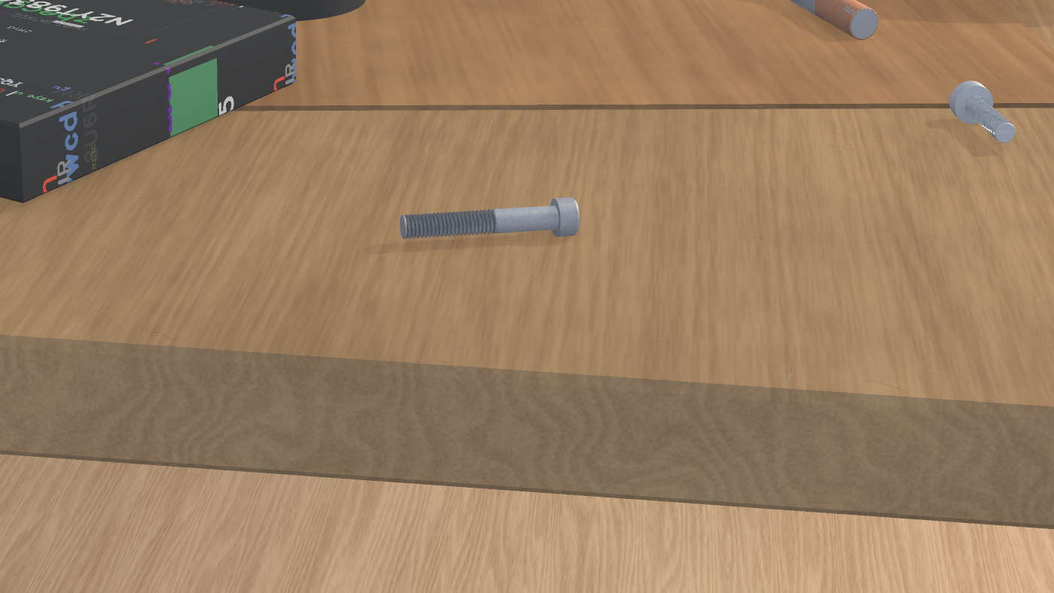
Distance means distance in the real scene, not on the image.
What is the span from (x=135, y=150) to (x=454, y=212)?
0.317 ft

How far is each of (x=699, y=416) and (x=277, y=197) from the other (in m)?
0.142

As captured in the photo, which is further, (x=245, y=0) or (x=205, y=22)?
(x=245, y=0)

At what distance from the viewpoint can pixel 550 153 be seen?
586 mm

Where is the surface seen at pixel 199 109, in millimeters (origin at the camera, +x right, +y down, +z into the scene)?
(-88, -50, 588)

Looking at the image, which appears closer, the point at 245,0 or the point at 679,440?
the point at 679,440

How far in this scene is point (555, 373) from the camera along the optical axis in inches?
18.05

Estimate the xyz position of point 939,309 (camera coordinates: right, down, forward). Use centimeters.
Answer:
(9.4, 0.3, 49.8)

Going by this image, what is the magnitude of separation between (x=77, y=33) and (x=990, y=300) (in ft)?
0.839

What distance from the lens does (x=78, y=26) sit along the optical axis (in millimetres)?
600

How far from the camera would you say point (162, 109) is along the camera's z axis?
57.3 centimetres

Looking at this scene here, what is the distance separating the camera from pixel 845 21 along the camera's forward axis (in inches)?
27.23

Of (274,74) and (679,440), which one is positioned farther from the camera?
(274,74)

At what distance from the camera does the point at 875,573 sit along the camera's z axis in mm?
2086

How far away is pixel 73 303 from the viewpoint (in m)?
0.481

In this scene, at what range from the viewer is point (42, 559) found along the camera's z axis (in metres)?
2.046

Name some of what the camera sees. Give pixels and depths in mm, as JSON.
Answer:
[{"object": "bolt", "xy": [495, 220], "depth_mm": 522}]

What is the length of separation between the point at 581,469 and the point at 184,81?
17.9 cm
